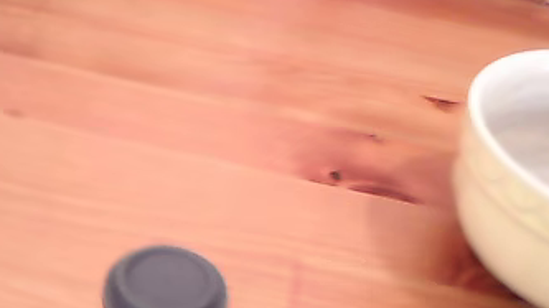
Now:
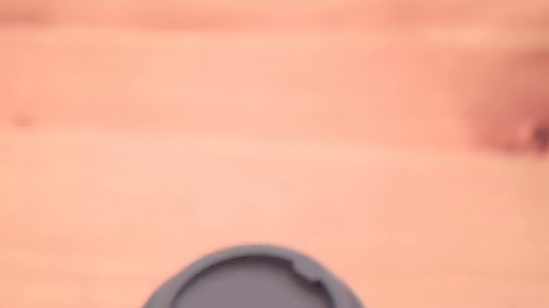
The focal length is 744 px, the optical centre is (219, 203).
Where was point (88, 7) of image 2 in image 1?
[66, 52]
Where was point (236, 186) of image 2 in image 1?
[151, 171]
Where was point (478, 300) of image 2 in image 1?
[280, 248]
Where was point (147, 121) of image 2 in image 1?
[99, 126]
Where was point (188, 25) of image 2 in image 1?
[133, 76]
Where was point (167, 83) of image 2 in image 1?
[114, 107]
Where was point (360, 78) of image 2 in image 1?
[237, 126]
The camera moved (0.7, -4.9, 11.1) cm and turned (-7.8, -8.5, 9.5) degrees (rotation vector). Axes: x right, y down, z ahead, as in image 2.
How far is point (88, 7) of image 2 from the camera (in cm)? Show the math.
Match in image 1: (66, 52)
Lens distortion: small
Corrected for the turn = (66, 52) rotated by (7.8, 8.5, -9.5) degrees = (143, -33)
Shift in x = 143 - 88 = 55 px
Pixels from centre = 143 - 219 = -76 px
Depth = (focal length × move right - pixels from centre × move ahead) / shift = (744 × 0.7 - (-76) × 11.1) / 55 = (520.8 - (-843.6)) / 55 = 1364.4 / 55 = 24.8 cm
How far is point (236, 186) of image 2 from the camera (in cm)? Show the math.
Match in image 1: (151, 171)
Lens distortion: small
Corrected for the turn = (151, 171) rotated by (7.8, 8.5, -9.5) degrees = (248, 72)
Shift in y = 72 - 186 = -114 px
Pixels from centre = 72 - 203 = -131 px
Depth = (focal length × move down - pixels from centre × move ahead) / shift = (744 × (-4.9) - (-131) × 11.1) / (-114) = (-3645.6 - (-1454.1)) / (-114) = -2191.5 / (-114) = 19.2 cm
